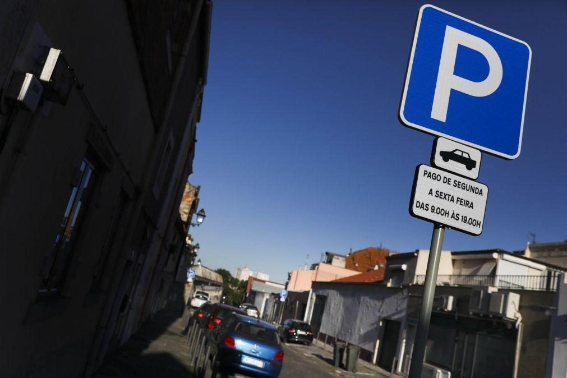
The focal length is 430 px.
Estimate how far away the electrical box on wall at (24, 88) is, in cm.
318.6
